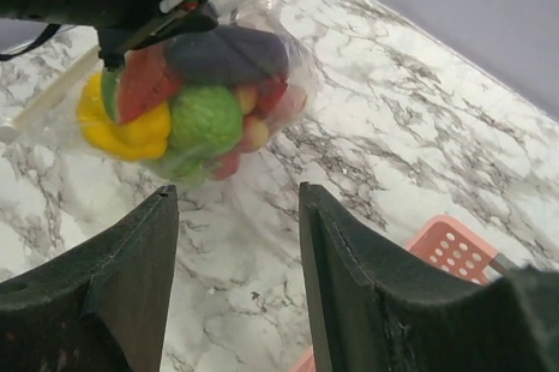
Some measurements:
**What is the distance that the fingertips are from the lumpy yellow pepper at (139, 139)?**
Around 23.9 cm to the lumpy yellow pepper at (139, 139).

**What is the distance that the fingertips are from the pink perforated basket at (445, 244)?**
Around 39.2 cm to the pink perforated basket at (445, 244).

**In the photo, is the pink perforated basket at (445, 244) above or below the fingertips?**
The pink perforated basket at (445, 244) appears below the fingertips in the photo.

